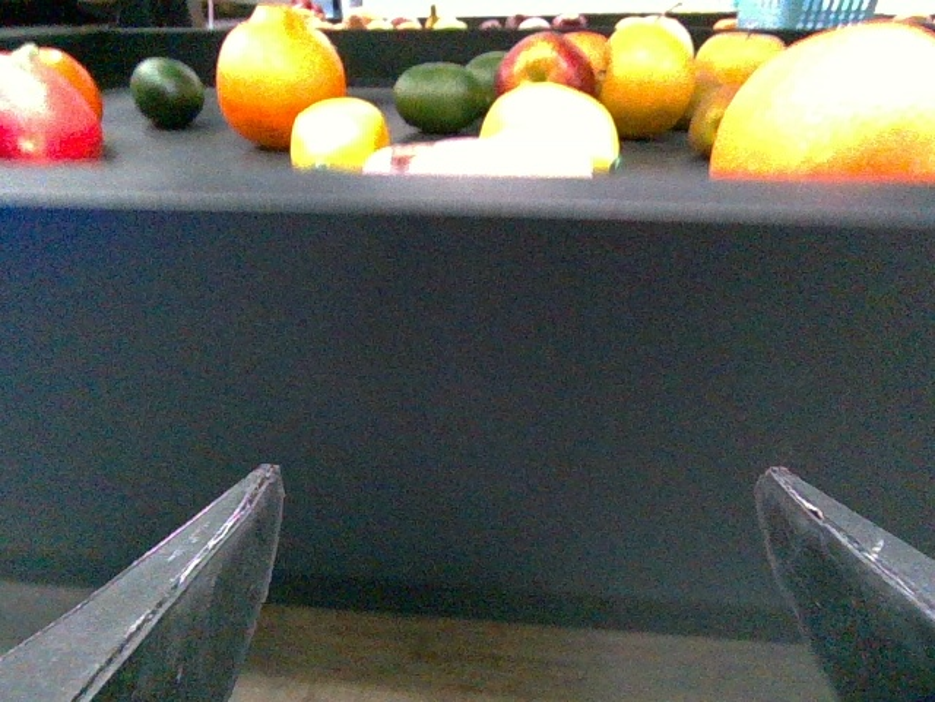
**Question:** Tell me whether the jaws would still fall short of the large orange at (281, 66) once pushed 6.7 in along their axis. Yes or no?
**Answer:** yes

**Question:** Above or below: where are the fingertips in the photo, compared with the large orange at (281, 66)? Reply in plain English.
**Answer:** In the photo, the fingertips are below the large orange at (281, 66).

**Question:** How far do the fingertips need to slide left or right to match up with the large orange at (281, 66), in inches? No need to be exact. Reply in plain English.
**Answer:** Approximately 6 in left.

